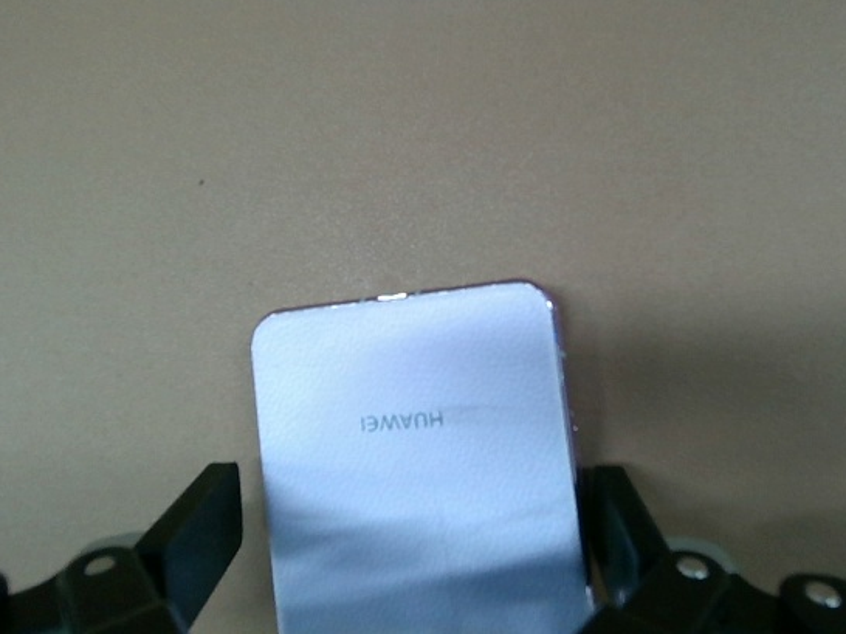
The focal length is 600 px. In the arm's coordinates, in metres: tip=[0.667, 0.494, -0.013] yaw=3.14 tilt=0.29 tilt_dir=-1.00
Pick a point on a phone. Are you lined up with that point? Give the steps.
Phone: pixel (416, 464)
Spot straight below the gripper: (423, 482)
Offset right in the picture ≈ 0.004 m
Offset up in the picture ≈ 0.010 m
Picture right, in the arm's axes = (cos(yaw), sin(yaw)) = (cos(3.14), sin(3.14)) = (-1.000, 0.002)
Picture up, in the arm's axes = (-sin(yaw), cos(yaw)) = (-0.002, -1.000)
Move = offset right * picture right + offset up * picture up = 0.004 * (-1.000, 0.002) + 0.010 * (-0.002, -1.000) = (-0.004, -0.010) m
New position = tip + move = (0.667, 0.494) + (-0.004, -0.010) = (0.663, 0.484) m
Distance to move = sqrt((-0.004)^2 + (-0.010)^2) = 0.011 m
Lined up (within 0.02 m)? 0.011 < 0.02, so yes
